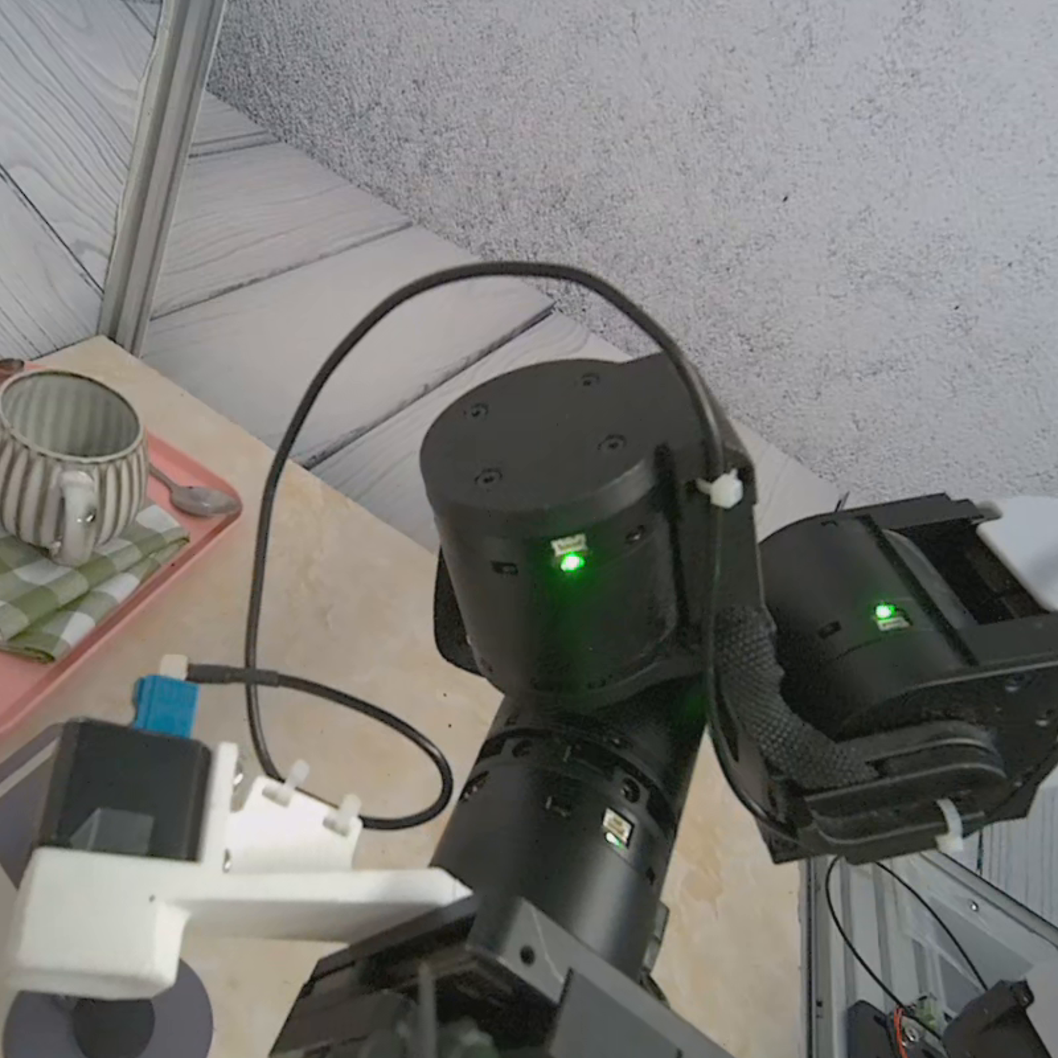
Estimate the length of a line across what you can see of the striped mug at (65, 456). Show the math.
Actual size ≈ 10.1 cm
Opposite edges: (7, 530), (116, 393)
Apparent size = √((116 − 7)² + (530 − 393)²) = 175 px
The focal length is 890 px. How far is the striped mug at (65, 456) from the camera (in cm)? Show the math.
Depth = focal length × actual size ÷ apparent size = 890 × 10.1 ÷ 175 = 51.4 cm
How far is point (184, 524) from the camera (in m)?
0.62
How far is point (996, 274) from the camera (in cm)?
57.0
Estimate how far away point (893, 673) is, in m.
0.20
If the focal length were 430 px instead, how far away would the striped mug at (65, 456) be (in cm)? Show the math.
Depth = focal length × actual size ÷ apparent size = 430 × 10.1 ÷ 175 = 24.8 cm
